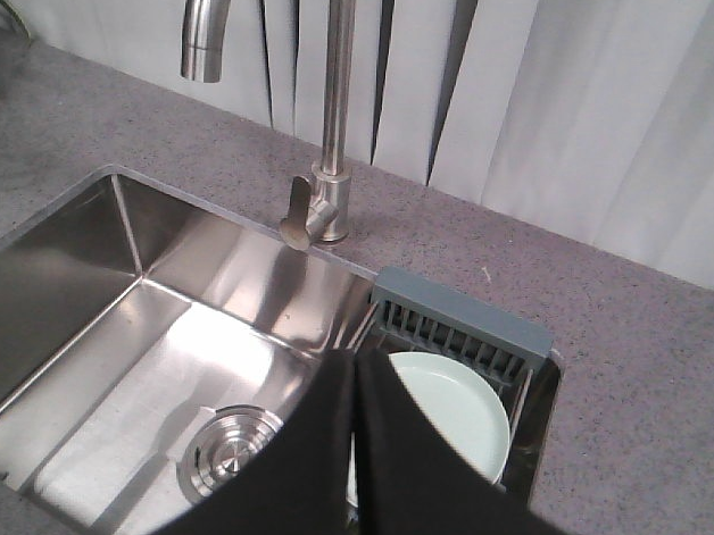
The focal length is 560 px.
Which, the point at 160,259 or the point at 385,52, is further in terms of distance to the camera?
the point at 160,259

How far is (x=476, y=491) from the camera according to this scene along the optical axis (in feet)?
0.23

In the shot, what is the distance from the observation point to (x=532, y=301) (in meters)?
0.61

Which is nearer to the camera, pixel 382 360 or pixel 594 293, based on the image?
pixel 382 360

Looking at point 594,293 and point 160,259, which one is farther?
point 160,259

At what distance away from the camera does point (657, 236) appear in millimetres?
638

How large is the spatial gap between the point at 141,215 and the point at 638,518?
639mm

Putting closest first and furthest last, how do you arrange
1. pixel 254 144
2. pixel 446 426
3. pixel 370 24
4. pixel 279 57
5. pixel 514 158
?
pixel 446 426, pixel 370 24, pixel 514 158, pixel 279 57, pixel 254 144

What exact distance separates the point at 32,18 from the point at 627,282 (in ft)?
3.09

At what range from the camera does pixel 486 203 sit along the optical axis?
2.340 feet

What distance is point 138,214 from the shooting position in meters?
0.74

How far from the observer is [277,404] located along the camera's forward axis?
0.73 m

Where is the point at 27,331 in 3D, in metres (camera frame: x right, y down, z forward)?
(-0.399, 0.077, 0.696)

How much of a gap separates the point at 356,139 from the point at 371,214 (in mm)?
116

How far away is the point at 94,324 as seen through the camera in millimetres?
787

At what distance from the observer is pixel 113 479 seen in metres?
0.66

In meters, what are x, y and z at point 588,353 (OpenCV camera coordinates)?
(0.232, 0.087, 0.573)

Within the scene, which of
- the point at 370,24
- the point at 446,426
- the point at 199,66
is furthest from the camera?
the point at 370,24

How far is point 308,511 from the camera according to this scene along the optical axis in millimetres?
63

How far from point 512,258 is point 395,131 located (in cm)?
21.1

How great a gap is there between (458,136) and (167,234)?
39.4 centimetres

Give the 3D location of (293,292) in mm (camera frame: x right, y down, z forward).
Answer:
(-79, 32, 707)

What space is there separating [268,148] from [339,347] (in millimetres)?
282
